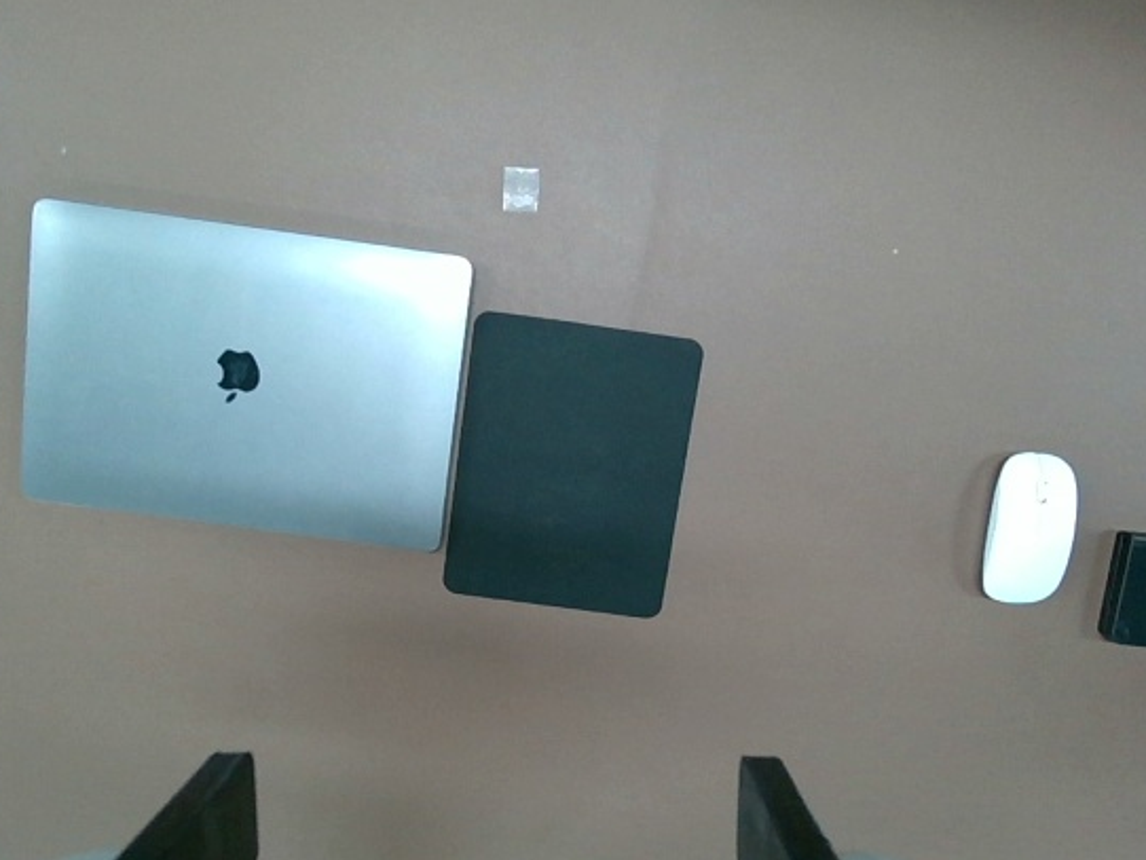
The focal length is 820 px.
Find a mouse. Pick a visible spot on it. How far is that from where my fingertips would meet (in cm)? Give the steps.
Where the fingertips would meet: at (498, 775), depth ≈ 16.4 cm
Mouse: at (1030, 539), depth ≈ 58.2 cm
Forward = object depth − fingertip depth = 58.2 − 16.4 = 41.8 cm
Right of the fingertips ≈ 35.4 cm
Down from the fingertips ≈ -0.9 cm
Straight-line distance = √(forward² + right² + down²) = √(41.8² + 35.4² + (-0.9)²) = 54.8 cm
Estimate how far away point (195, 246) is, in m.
0.560
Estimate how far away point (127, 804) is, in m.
0.634
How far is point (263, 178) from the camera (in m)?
0.562
